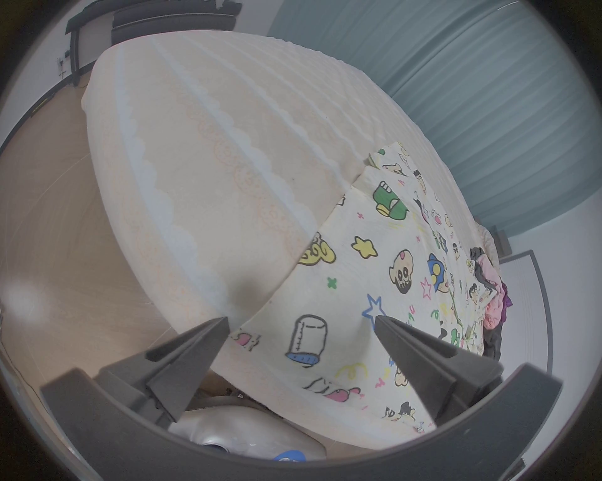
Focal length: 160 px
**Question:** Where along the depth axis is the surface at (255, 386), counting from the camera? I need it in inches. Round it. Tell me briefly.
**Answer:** Relative to the camera, the surface at (255, 386) sits at a depth of 3 inches.

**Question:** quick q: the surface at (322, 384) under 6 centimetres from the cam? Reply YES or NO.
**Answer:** NO

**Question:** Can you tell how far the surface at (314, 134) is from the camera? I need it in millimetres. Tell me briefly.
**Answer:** The z-distance from the camera to the surface at (314, 134) is 170 millimetres.

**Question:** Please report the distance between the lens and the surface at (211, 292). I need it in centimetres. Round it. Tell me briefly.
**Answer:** The surface at (211, 292) appears at a camera distance of 8 centimetres.

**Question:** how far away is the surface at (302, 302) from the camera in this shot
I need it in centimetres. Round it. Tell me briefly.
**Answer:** The estimated depth of the surface at (302, 302) from the camera is 9 centimetres.

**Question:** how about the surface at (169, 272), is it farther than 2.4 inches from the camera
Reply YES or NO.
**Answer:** YES

